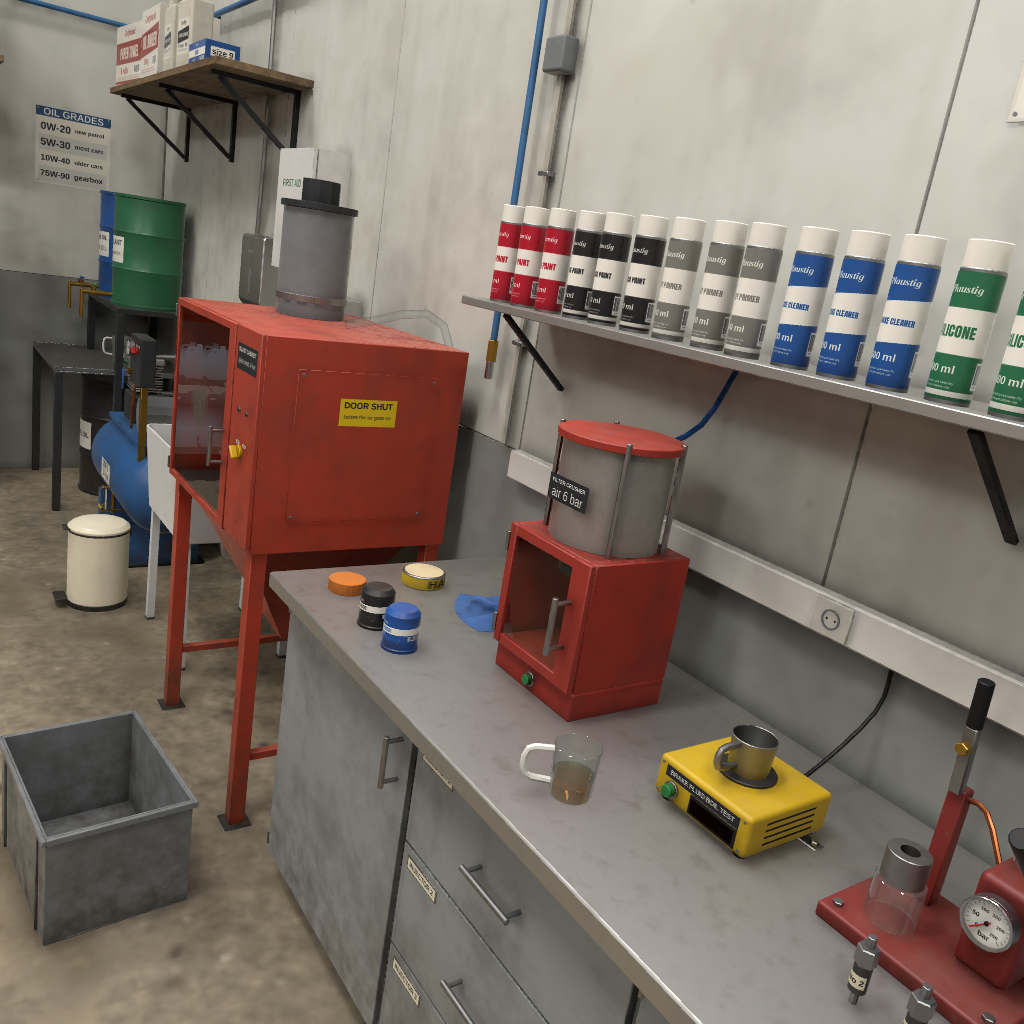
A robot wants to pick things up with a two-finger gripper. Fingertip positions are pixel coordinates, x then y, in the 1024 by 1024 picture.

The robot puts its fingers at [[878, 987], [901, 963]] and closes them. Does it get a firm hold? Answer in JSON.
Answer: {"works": false, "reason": "misses"}

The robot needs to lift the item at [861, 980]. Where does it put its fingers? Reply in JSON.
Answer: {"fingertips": [[846, 948], [885, 968]]}

